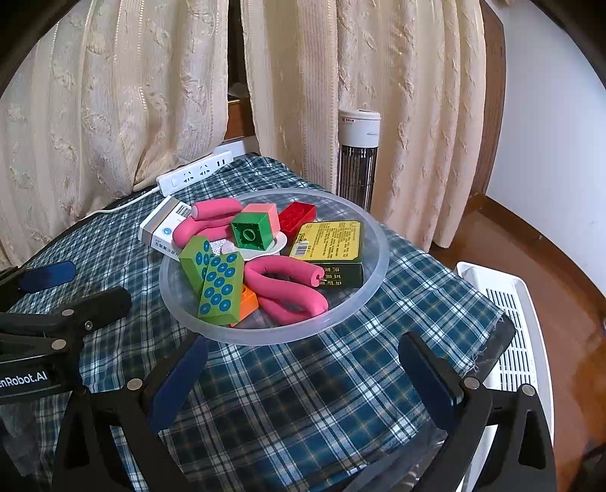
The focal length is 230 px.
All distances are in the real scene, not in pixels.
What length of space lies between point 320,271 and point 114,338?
219mm

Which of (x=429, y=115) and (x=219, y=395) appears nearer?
(x=219, y=395)

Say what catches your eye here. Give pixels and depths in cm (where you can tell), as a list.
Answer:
- clear round plastic bowl (375, 242)
- yellow-and-green flat box (329, 242): 20.5 cm
- red stud brick (297, 215): 27.5 cm
- white slatted appliance (526, 328)
- green stud brick (252, 230): 21.3 cm
- orange brick (248, 302): 18.7 cm

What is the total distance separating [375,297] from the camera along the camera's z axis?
20.2 cm

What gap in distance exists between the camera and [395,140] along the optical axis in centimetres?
68.8

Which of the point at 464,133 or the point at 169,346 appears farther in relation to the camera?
the point at 464,133

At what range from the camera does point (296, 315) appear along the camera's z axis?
168 mm

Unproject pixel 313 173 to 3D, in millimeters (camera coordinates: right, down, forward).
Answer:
(25, -244, 580)

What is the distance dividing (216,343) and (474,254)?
1.746 m

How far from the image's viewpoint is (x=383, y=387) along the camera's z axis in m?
0.141

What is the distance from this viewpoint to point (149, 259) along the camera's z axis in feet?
0.852

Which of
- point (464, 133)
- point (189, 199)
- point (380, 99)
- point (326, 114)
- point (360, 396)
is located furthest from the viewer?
point (464, 133)

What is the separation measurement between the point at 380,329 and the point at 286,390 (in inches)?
3.49

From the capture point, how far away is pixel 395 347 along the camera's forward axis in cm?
16.3

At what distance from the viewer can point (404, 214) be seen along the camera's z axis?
1033mm

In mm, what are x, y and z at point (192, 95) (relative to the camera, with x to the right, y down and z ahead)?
(-210, -322, 315)

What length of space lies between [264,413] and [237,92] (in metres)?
0.664

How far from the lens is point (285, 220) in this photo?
0.867ft
